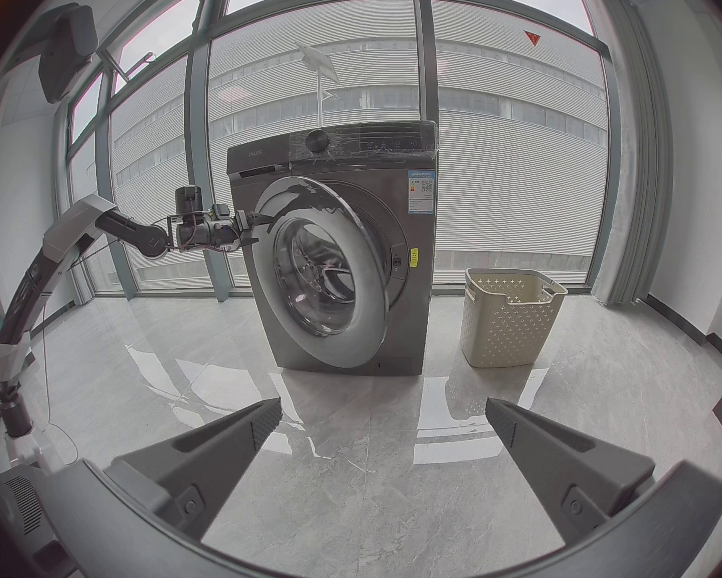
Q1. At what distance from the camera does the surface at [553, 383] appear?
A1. ~63.0 cm.

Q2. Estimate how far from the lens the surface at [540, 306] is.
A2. ~62.2 cm.

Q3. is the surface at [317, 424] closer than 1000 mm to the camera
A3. Yes.

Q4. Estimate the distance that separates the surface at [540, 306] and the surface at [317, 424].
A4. ~87.0 cm.

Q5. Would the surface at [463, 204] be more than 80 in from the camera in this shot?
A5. No.

